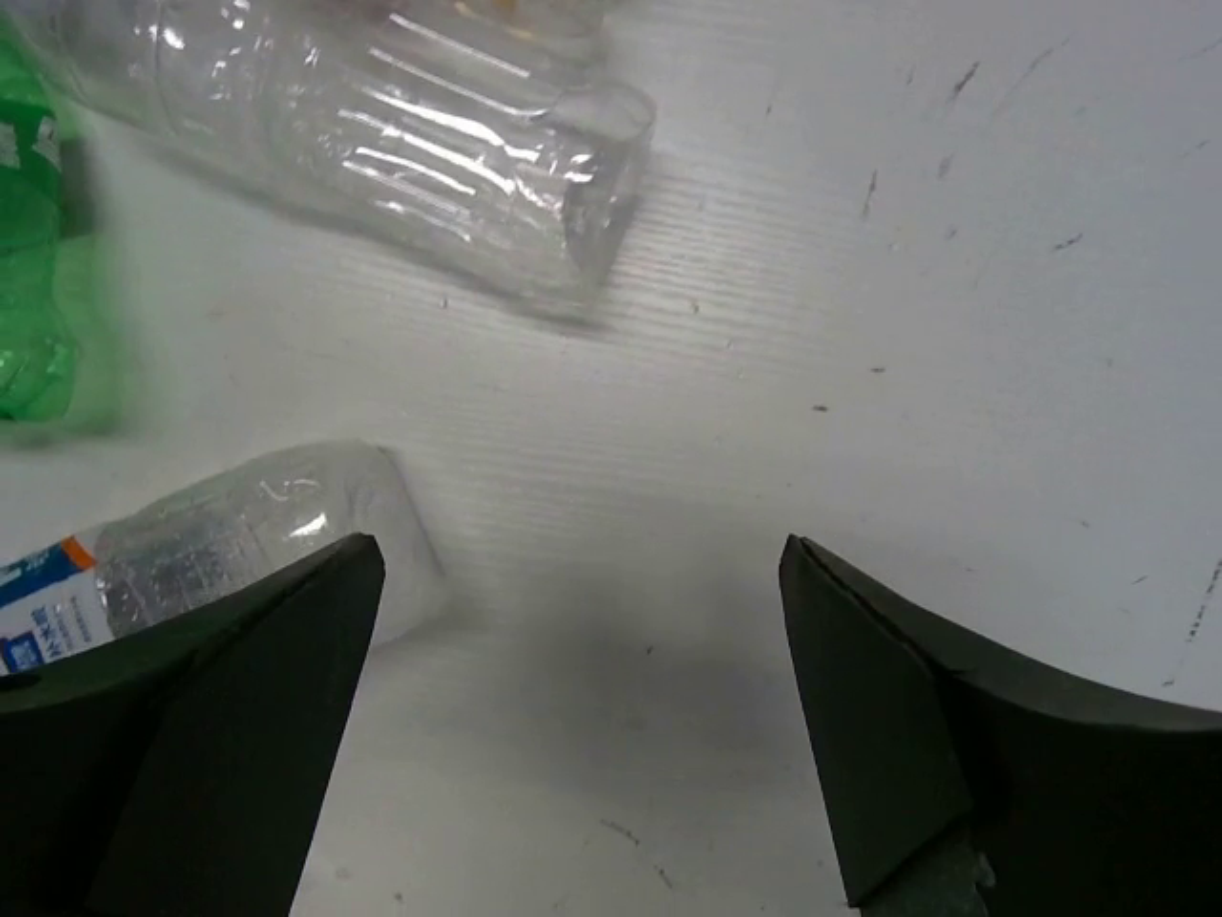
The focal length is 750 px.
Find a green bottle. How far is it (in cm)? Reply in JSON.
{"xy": [35, 339], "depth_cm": 21.2}
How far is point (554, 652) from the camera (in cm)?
25.5
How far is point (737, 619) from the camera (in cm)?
25.1
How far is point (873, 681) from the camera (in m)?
0.100
